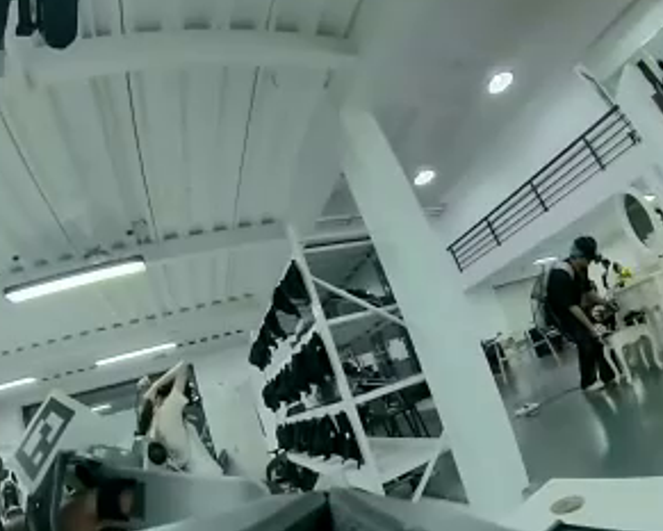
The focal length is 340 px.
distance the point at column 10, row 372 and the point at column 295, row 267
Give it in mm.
They're about 4635 mm apart.

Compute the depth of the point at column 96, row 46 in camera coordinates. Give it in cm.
It's 131.5 cm away.

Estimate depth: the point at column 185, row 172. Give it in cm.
Around 239.9 cm.

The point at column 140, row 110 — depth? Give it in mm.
The point at column 140, row 110 sits about 1818 mm away.

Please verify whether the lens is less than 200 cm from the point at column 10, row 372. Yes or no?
No.

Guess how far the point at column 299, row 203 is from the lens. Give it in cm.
The camera is 299.5 cm from the point at column 299, row 203.

